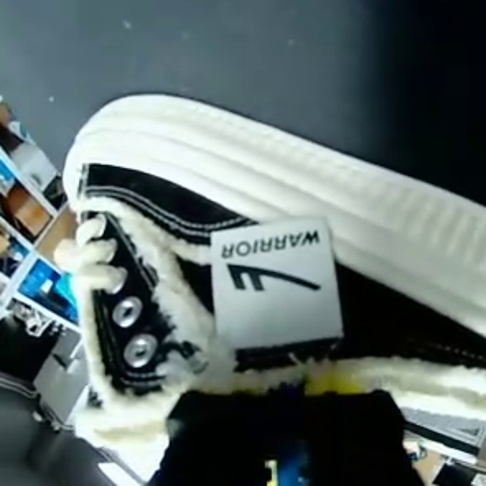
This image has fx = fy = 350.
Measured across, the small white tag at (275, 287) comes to 3.5 cm.
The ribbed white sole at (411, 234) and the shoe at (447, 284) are 1.8 cm apart.
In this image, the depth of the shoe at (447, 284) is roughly 8.6 cm.
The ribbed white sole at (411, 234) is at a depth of 9.4 cm.
